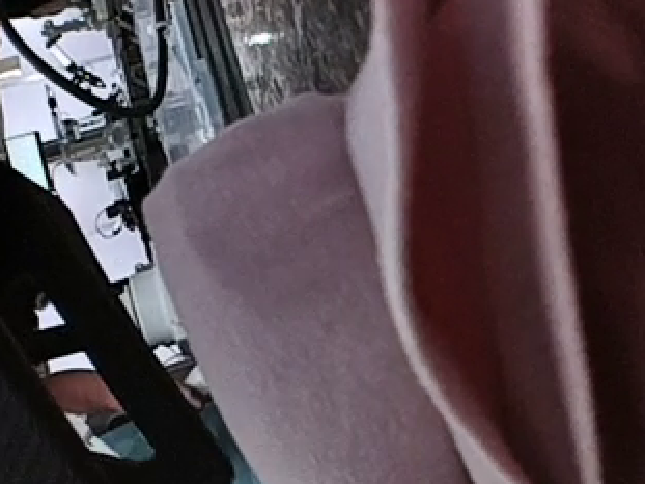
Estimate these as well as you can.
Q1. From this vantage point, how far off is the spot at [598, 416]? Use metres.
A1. ~0.064 m.

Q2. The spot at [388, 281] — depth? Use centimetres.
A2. ~7.2 cm.

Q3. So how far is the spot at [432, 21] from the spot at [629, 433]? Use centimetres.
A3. ~4.4 cm.

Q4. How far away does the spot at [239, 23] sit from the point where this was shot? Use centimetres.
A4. ~20.0 cm.

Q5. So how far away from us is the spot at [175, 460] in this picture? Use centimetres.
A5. ~12.8 cm.

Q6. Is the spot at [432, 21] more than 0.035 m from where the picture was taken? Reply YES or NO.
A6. YES.

